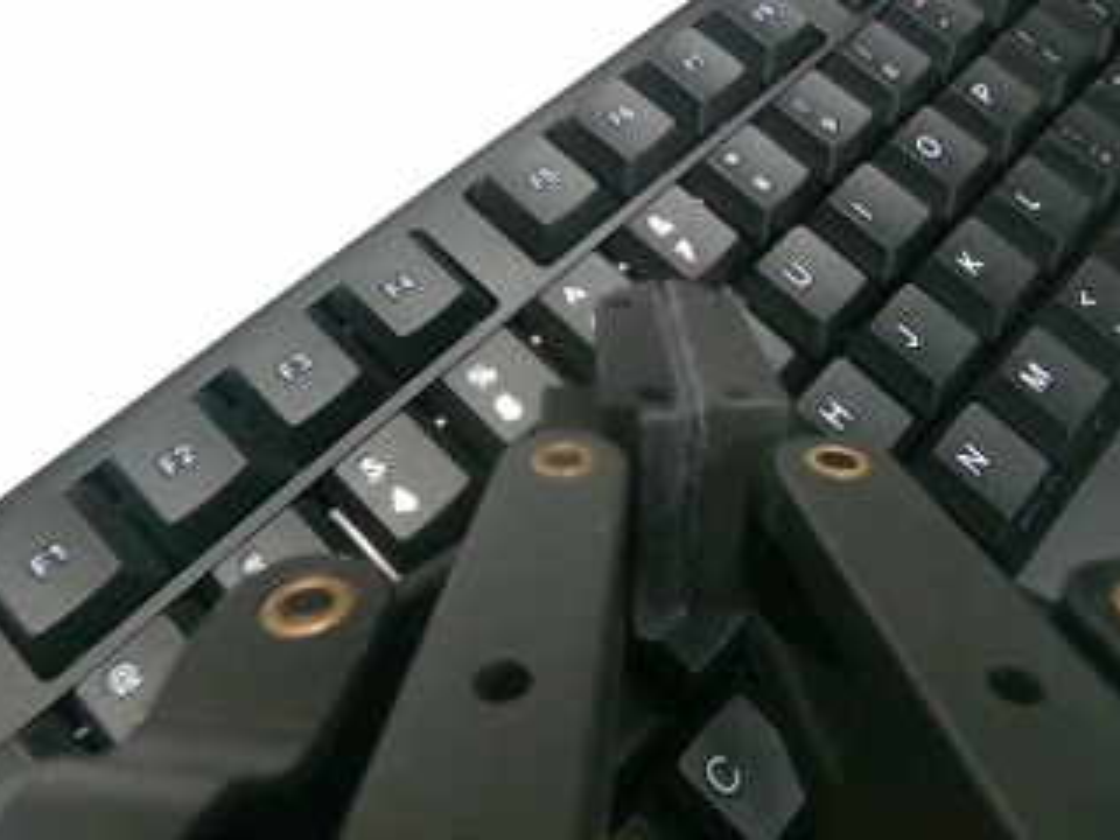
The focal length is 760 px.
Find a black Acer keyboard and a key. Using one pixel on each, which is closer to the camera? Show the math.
Black Acer keyboard: pixel (1006, 194), depth ≈ 12.8 cm
Key: pixel (68, 568), depth ≈ 9.2 cm
Compare the depths: 9.2 < 12.8
Closer: key
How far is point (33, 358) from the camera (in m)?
0.123
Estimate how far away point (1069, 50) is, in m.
0.142
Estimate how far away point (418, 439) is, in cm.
10.2
